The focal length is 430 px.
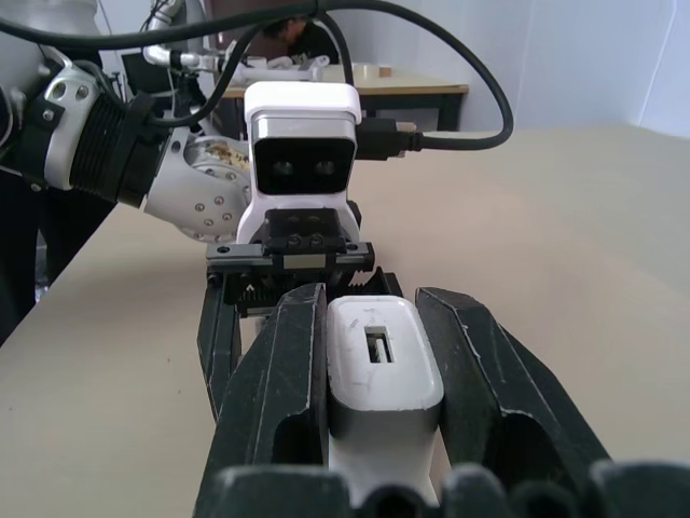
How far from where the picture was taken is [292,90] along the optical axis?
168 millimetres

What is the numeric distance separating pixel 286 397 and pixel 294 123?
0.419 feet

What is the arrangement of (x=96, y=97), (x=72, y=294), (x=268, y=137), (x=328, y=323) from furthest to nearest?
(x=72, y=294)
(x=96, y=97)
(x=268, y=137)
(x=328, y=323)

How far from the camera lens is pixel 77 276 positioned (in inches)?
12.22

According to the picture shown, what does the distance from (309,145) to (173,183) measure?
10.6 centimetres

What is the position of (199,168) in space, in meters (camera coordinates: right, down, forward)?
(-0.078, -0.050, 0.238)

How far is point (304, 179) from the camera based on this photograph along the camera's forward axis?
18.6 cm

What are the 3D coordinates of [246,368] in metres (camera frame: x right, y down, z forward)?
(-0.015, 0.017, 0.067)

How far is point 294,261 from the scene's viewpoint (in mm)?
183

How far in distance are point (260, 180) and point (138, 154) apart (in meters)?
0.091

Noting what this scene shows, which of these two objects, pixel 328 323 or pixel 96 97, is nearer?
pixel 328 323

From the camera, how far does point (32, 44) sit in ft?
0.679

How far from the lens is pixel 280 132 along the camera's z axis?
163 millimetres

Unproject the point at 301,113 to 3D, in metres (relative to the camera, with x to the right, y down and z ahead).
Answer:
(-0.015, -0.056, 0.166)

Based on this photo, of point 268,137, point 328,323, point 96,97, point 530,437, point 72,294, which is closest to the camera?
point 530,437

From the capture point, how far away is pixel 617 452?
7.20 inches

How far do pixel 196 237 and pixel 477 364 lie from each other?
230 mm

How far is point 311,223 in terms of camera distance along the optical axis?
0.194 meters

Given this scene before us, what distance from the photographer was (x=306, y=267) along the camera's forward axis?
7.30 inches

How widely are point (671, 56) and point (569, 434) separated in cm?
94.5

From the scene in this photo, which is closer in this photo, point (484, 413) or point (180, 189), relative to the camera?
point (484, 413)

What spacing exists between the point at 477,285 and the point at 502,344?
24.3 centimetres

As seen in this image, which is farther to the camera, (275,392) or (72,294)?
(72,294)
